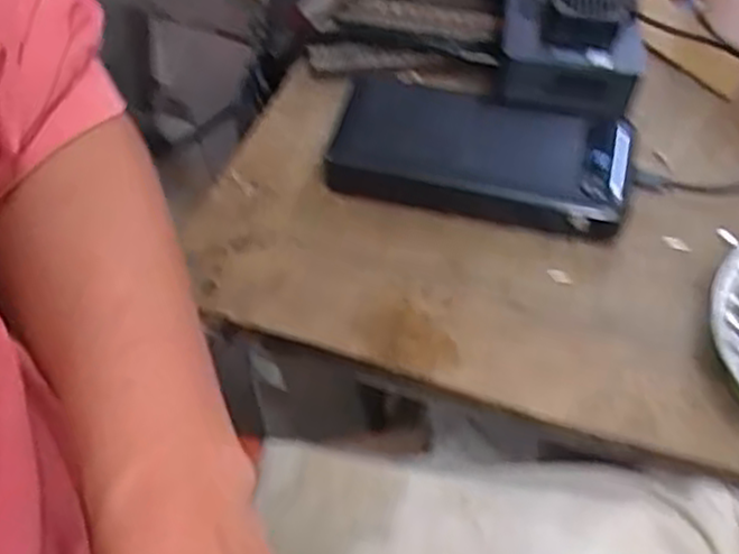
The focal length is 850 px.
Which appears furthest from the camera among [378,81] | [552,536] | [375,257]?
[378,81]

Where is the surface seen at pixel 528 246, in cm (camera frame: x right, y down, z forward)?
(8.0, -1.6, 42.0)

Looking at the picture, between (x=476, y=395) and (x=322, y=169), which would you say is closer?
(x=476, y=395)

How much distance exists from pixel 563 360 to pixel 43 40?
24.9 cm

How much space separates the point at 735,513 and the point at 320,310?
0.679 ft

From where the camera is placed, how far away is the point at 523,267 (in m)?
0.411

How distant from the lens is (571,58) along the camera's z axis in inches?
17.23

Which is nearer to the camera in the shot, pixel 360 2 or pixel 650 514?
pixel 650 514

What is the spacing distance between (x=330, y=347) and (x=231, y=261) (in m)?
0.069

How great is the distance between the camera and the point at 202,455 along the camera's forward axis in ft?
0.883

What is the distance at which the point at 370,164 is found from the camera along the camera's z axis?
0.423 m

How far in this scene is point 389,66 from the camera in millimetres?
487

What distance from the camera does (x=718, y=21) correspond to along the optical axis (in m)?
0.496

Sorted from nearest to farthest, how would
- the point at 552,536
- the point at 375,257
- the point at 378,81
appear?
the point at 552,536
the point at 375,257
the point at 378,81

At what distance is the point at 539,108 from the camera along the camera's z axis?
445 millimetres

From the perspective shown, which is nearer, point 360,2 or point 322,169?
point 322,169

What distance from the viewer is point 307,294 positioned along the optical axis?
1.315 ft

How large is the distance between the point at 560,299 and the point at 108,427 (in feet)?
0.732

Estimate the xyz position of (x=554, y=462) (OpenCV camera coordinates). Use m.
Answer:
(0.092, 0.092, 0.418)

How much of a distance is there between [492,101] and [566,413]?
6.92 inches

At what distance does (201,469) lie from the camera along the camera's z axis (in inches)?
10.46

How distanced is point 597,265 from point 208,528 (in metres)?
0.244

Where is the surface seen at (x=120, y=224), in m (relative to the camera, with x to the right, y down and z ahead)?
(-0.087, -0.019, 0.304)
